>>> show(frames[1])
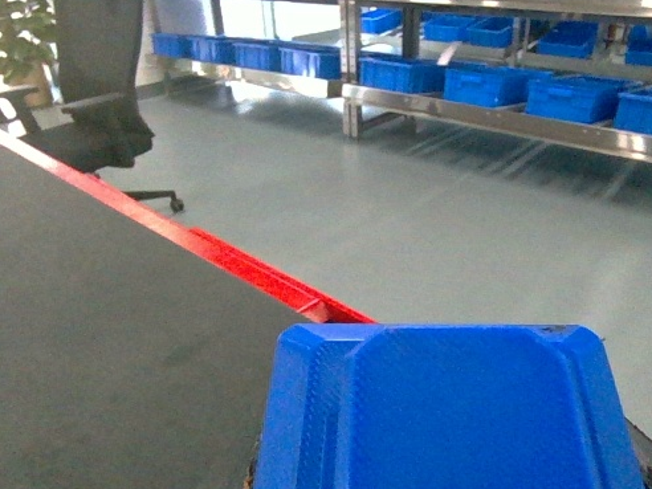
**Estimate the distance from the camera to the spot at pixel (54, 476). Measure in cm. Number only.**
35.4

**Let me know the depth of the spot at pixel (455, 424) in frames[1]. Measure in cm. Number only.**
6.5

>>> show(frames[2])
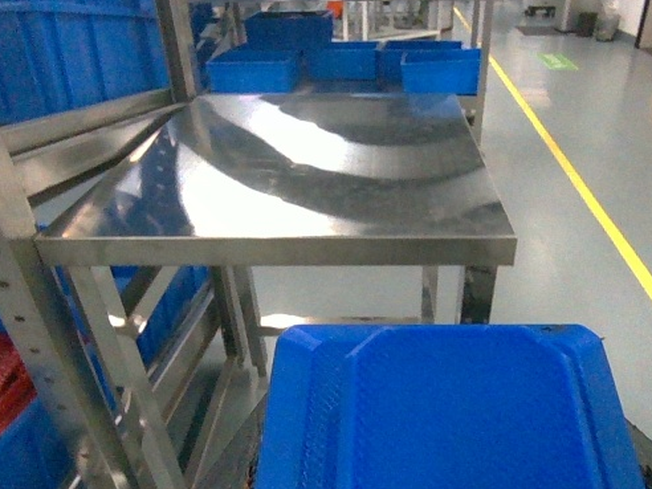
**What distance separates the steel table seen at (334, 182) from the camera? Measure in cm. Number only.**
75.8

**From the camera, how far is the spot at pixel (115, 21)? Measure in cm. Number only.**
102.1

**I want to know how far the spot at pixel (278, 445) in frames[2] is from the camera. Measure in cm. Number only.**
6.6

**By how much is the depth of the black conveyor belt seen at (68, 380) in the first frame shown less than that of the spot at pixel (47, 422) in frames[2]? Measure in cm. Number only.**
38.2

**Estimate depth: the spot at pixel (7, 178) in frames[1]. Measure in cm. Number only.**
85.7

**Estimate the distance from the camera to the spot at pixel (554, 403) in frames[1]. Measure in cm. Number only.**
6.6

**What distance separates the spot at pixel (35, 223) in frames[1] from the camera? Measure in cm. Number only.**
71.3

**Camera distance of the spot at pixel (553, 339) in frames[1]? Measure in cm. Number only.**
7.1

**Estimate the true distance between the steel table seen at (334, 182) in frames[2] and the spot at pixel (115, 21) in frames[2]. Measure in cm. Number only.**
56.4

